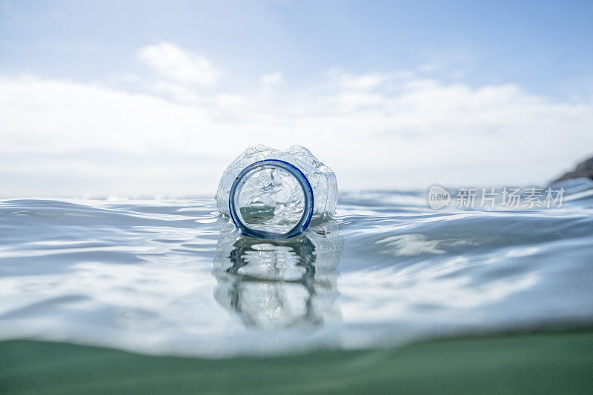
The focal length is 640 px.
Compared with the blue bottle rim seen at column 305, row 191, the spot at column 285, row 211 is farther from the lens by 0.070 metres.
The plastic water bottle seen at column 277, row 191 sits 0.363 metres from the camera.
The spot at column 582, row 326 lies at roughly 0.195 metres from the camera.
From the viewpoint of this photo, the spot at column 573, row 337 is 0.192 metres away.
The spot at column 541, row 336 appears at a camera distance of 0.192 metres.
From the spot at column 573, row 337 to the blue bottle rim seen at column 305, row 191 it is 0.139 metres.
